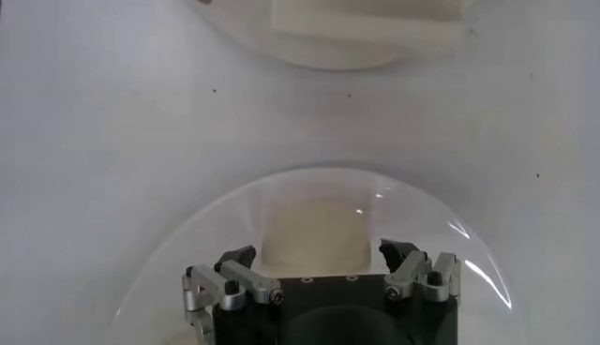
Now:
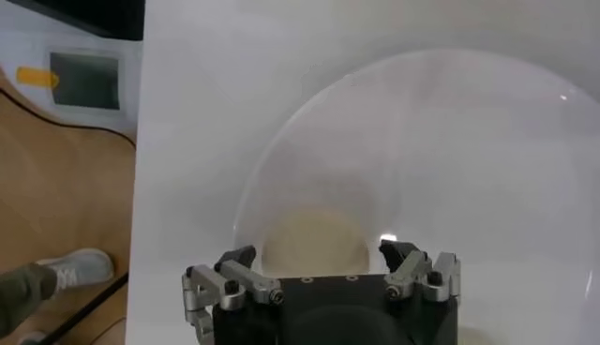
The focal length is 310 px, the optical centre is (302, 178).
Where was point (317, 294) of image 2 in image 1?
on the gripper
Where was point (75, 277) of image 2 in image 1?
out of view
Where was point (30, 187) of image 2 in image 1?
out of view
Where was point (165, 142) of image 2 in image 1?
[13, 289]
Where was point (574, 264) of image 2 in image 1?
out of view
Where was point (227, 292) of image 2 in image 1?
on the gripper
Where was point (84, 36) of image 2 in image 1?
out of view
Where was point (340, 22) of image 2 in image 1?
[200, 143]
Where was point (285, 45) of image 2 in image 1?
[145, 171]
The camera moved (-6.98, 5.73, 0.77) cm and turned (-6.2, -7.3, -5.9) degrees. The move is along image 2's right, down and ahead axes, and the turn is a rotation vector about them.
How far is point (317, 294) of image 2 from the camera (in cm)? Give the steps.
Match in image 1: it moves with the camera, so can't triangulate
Depth by eye ≈ 14.6 cm
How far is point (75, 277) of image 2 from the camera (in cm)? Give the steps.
Match in image 1: out of view, so can't triangulate
Depth by eye ≈ 87.1 cm
